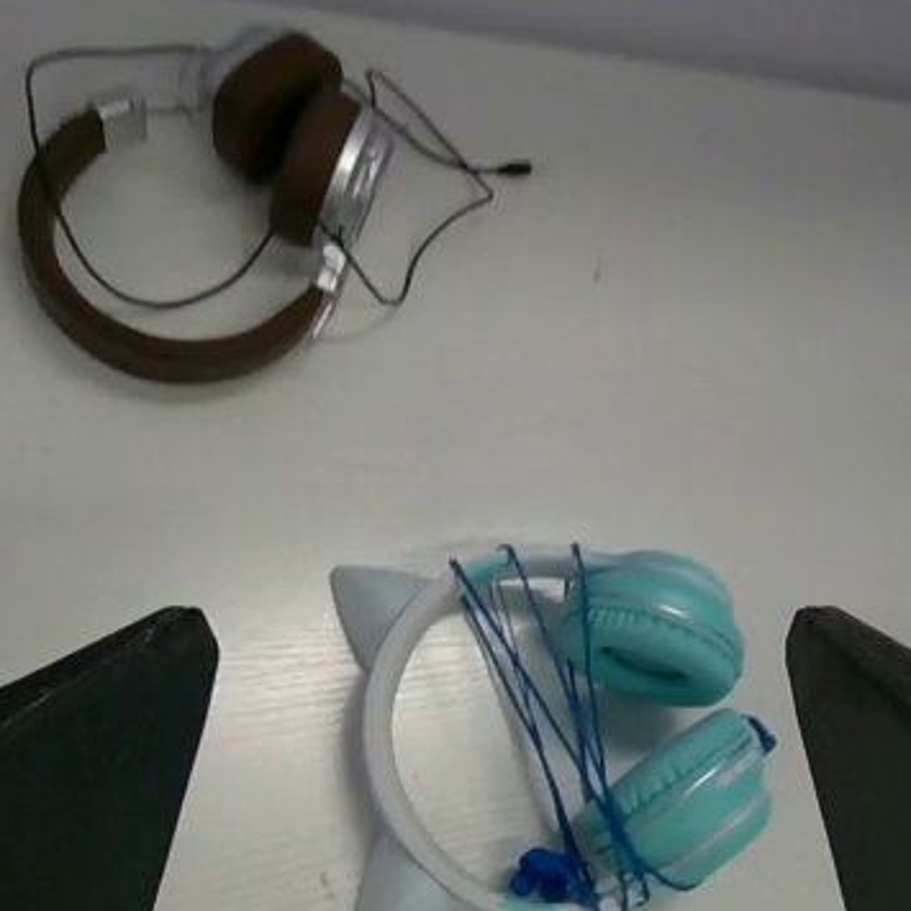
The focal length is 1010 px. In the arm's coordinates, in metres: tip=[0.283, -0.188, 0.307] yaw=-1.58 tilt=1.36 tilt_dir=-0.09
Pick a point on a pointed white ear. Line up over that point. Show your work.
Pointed white ear: pixel (370, 594)
Where the gripper would land: (253, 870)
Offset right in the picture ≈ 0.040 m
Offset up in the picture ≈ 0.126 m
Picture right, in the arm's axes = (cos(yaw), sin(yaw)) = (cos(-1.58), sin(-1.58)) = (-0.009, -1.000)
Picture up, in the arm's axes = (-sin(yaw), cos(yaw)) = (1.000, -0.009)
Move = offset right · picture right + offset up · picture up = 0.040 · (-0.009, -1.000) + 0.126 · (1.000, -0.009) = (0.126, -0.041) m
Goal = tip + move = (0.283, -0.188) + (0.126, -0.041) = (0.409, -0.229) m
Length of the move = √(0.126² + (-0.041)²) = 0.133 m
Lined up to begin with (within 0.02 m)? 0.133 ≥ 0.02, so no
